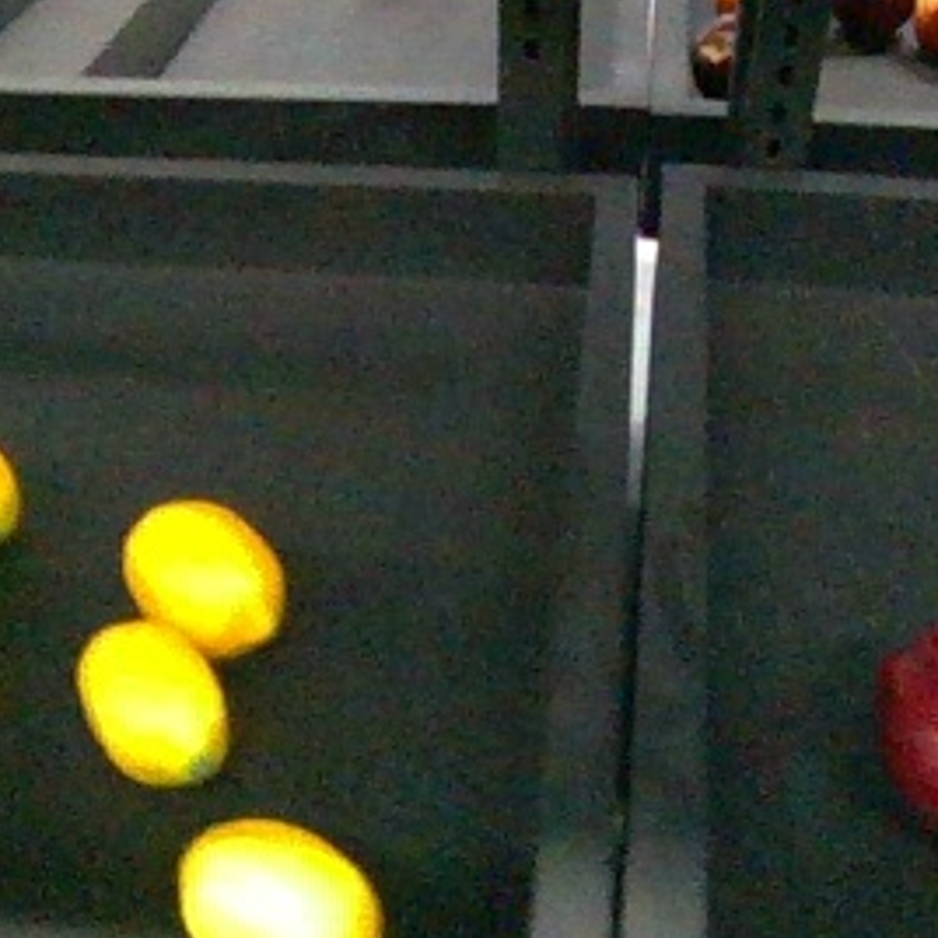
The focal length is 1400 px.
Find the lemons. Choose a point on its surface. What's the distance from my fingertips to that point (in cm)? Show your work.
Where the fingertips would meet: at (524, 683), depth ≈ 10.0 cm
Lemons: at (281, 908), depth ≈ 49.6 cm
Ahead = object depth − fingertip depth = 49.6 − 10.0 = 39.6 cm
Right of the fingertips ≈ -5.5 cm
Down from the fingertips ≈ 17.0 cm
Straight-line distance = √(ahead² + right² + down²) = √(39.6² + (-5.5)² + 17.0²) = 43.4 cm
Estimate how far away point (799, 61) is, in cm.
84.9
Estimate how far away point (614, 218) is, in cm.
85.6
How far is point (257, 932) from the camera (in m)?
0.493
